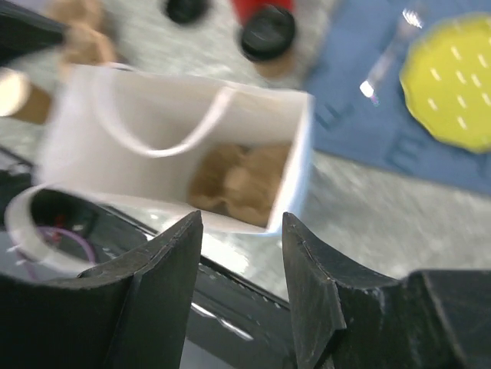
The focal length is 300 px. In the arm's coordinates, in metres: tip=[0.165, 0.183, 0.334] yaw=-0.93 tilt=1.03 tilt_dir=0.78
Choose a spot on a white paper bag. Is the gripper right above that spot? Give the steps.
White paper bag: at (128, 137)
Where the gripper would land: (297, 224)
Offset right in the image ≈ -0.168 m
Offset up in the image ≈ 0.092 m
Image right, in the arm's axes = (cos(yaw), sin(yaw)) = (cos(-0.93), sin(-0.93)) = (0.598, -0.802)
Image up, in the arm's axes = (-sin(yaw), cos(yaw)) = (0.802, 0.598)
Move = offset right × image right + offset up × image up = -0.168 × (0.598, -0.802) + 0.092 × (0.802, 0.598) = (-0.027, 0.190) m
Goal = tip + move = (0.165, 0.183) + (-0.027, 0.190) = (0.138, 0.373) m
Length of the move = √((-0.027)² + 0.190²) = 0.192 m
Lined up (within 0.02 m)? 0.192 ≥ 0.02, so no
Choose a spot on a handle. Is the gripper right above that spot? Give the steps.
Handle: at (103, 98)
Where the gripper would land: (297, 224)
Offset right in the image ≈ -0.168 m
Offset up in the image ≈ 0.120 m
Image right, in the arm's axes = (cos(yaw), sin(yaw)) = (cos(-0.93), sin(-0.93)) = (0.598, -0.802)
Image up, in the arm's axes = (-sin(yaw), cos(yaw)) = (0.802, 0.598)
Move = offset right × image right + offset up × image up = -0.168 × (0.598, -0.802) + 0.120 × (0.802, 0.598) = (-0.004, 0.206) m
Goal = tip + move = (0.165, 0.183) + (-0.004, 0.206) = (0.161, 0.389) m
Length of the move = √((-0.004)² + 0.206²) = 0.206 m
Lined up (within 0.02 m)? 0.206 ≥ 0.02, so no
